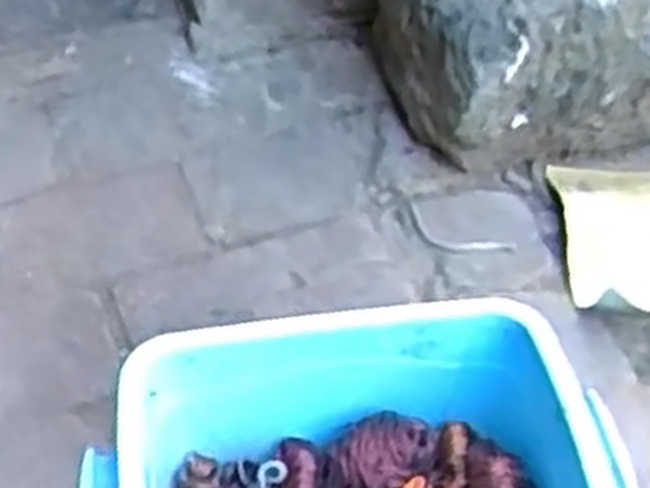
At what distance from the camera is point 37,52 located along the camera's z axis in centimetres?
112.2

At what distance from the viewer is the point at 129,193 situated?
100.0 centimetres

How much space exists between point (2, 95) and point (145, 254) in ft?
0.853

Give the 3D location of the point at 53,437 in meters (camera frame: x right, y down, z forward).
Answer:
(-0.191, 0.136, 0.832)

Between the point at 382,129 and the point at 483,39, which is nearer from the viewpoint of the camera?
the point at 483,39

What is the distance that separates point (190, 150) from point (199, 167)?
0.023 metres

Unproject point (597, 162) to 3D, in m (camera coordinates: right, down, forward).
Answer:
(0.232, -0.069, 1.016)

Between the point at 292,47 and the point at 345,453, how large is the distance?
50.2cm

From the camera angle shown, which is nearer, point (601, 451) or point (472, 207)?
point (601, 451)

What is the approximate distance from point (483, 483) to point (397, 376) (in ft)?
0.280

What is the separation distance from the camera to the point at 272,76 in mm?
1092

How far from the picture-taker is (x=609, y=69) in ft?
3.034

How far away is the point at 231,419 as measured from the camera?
0.742m

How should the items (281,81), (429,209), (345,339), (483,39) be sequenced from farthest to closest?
1. (281,81)
2. (429,209)
3. (483,39)
4. (345,339)

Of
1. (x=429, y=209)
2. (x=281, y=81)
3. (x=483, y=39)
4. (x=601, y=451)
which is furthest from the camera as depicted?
(x=281, y=81)

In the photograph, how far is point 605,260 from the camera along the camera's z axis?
903mm

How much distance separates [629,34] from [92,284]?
458 millimetres

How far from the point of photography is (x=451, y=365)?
738mm

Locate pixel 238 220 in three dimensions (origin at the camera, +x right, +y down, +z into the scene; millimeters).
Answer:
(-72, -19, 980)

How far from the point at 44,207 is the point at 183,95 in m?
0.179

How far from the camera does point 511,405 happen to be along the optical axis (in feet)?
2.462

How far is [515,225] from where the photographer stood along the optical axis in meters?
0.954
